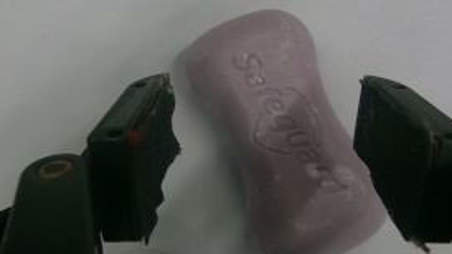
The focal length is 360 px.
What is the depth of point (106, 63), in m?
0.16
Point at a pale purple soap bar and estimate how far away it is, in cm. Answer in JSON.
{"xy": [315, 210], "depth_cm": 11.5}
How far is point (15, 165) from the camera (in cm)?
15.0
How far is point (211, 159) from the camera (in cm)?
14.9
